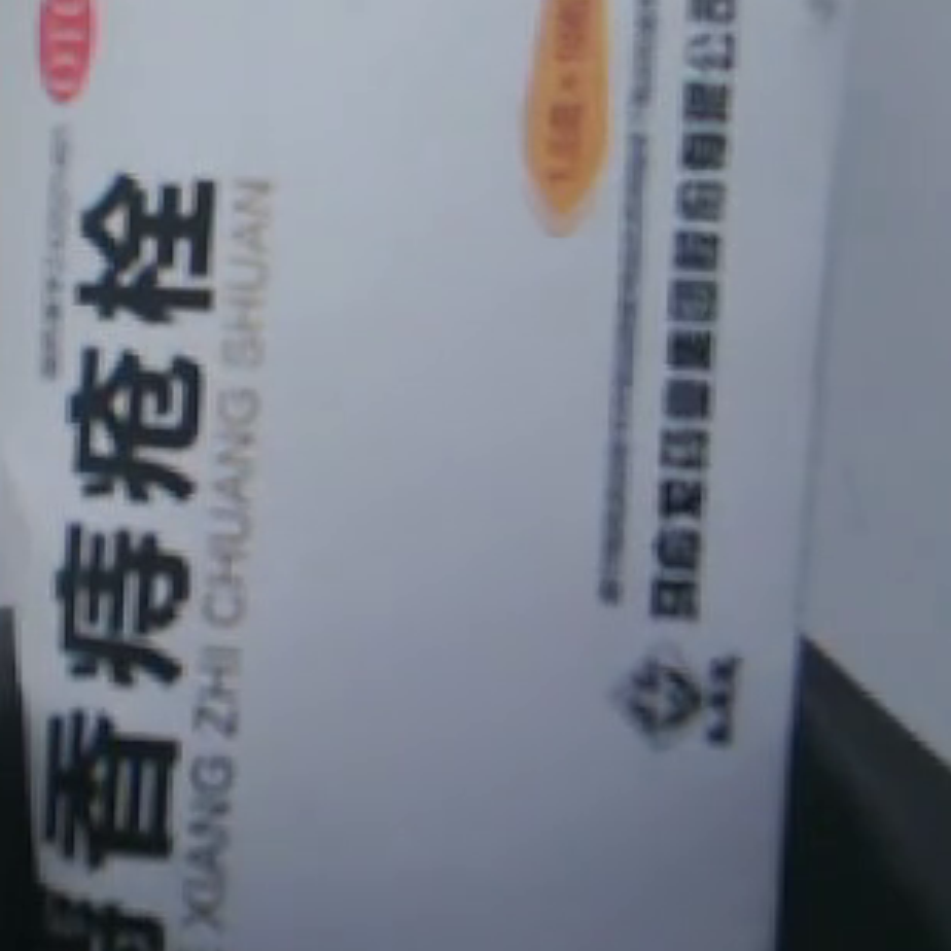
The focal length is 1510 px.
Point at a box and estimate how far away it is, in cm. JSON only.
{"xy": [415, 177], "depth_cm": 8.9}
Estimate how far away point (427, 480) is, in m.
0.090
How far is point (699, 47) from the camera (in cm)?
8.7
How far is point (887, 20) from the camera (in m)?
0.245
